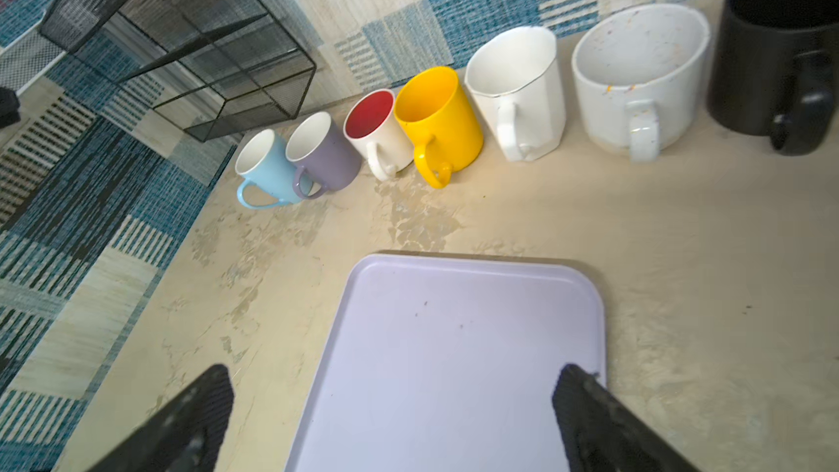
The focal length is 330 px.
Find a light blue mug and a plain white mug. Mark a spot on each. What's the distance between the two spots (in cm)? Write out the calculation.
Light blue mug: at (263, 165), depth ~ 49.3 cm
Plain white mug: at (512, 73), depth ~ 35.2 cm
Difference in the image plane ~ 32.9 cm
Depth difference = 49.3 - 35.2 = 14.1 cm
Distance = sqrt(difference in the image plane**2 + depth difference**2) = sqrt(32.9**2 + 14.1**2) = 35.8 cm
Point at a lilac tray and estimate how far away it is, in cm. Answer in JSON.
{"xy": [453, 342], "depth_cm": 31.5}
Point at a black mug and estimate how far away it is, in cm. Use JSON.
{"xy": [788, 58], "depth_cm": 21.7}
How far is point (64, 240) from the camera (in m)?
0.635
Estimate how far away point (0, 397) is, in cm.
56.1
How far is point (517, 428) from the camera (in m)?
0.255
